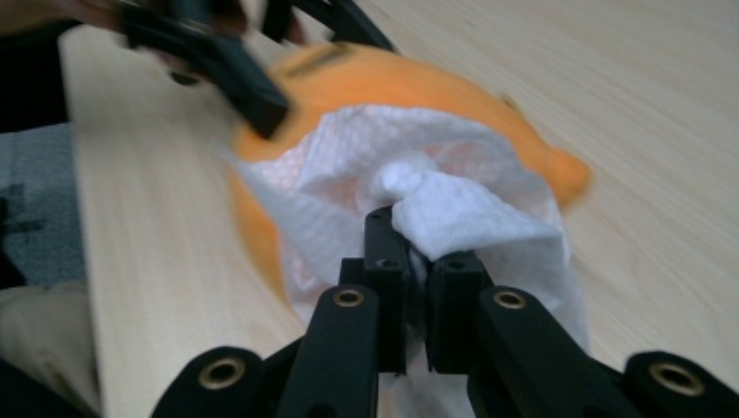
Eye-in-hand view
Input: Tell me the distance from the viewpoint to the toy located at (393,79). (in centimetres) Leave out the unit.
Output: 13.0
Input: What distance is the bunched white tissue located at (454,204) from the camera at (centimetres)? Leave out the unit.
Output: 9.0
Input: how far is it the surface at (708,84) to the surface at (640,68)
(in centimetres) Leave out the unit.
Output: 4.6
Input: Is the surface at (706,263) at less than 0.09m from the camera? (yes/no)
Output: no
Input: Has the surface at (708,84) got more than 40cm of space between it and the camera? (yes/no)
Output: no
